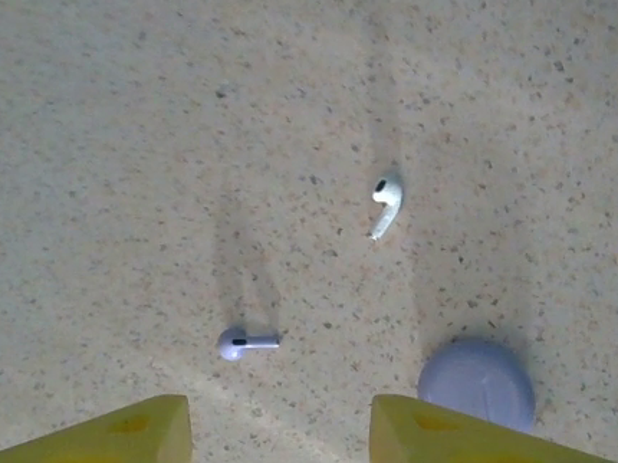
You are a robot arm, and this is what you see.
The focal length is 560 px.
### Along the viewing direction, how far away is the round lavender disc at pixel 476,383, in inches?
Approximately 9.9 in

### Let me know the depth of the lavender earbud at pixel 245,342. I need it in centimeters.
Approximately 29.2 cm

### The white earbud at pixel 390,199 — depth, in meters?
Approximately 0.273 m

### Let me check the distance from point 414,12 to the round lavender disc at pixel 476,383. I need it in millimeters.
Approximately 175 mm

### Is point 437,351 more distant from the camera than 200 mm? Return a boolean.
True

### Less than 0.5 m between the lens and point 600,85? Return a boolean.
True

